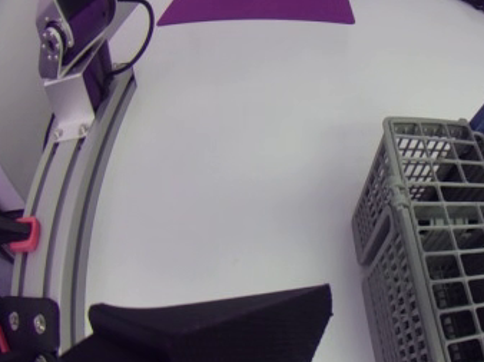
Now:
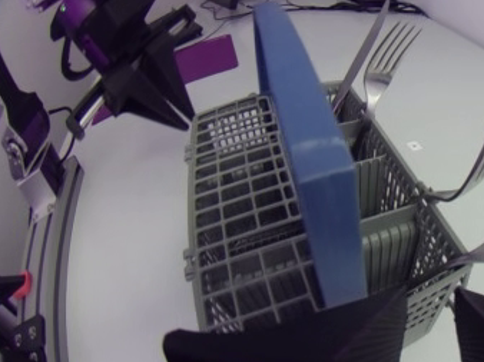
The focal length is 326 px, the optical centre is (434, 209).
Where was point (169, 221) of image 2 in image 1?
[263, 211]
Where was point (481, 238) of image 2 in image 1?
out of view
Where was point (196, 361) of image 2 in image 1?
on the gripper
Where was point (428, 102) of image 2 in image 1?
out of view
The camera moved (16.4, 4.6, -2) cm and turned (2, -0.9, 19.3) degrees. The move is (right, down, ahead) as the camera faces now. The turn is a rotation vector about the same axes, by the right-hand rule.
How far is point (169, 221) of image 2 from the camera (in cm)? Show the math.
Match in image 1: (263, 211)
Lens distortion: too large to triangulate
Depth by eye: about 27.6 cm
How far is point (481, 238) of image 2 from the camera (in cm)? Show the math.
Match in image 1: out of view, so can't triangulate
Depth by eye: about 34.5 cm
